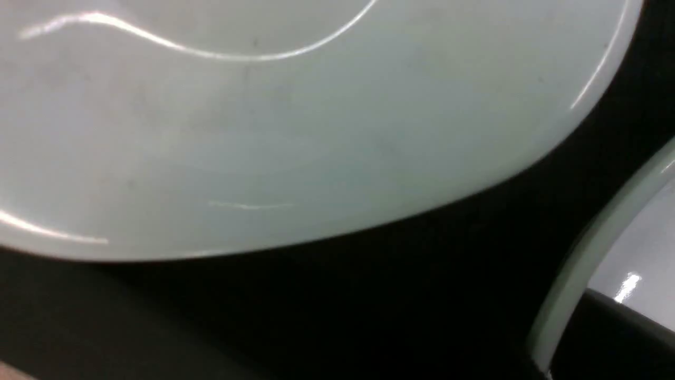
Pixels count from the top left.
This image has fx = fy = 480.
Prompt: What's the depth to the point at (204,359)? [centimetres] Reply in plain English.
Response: The camera sees the point at (204,359) at a depth of 8.4 cm.

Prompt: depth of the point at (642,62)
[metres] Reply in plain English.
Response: Seen from the camera, the point at (642,62) lies at a depth of 0.107 m.

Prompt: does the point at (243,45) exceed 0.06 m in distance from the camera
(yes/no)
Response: yes

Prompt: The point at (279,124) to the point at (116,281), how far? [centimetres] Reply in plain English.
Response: The point at (116,281) lies at a distance from the point at (279,124) of about 4.1 cm.

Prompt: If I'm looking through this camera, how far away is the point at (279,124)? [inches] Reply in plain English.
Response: Along the camera's viewing axis, the point at (279,124) is 3.7 in out.

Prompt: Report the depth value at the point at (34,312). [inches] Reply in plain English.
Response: The depth of the point at (34,312) is 3.1 in.

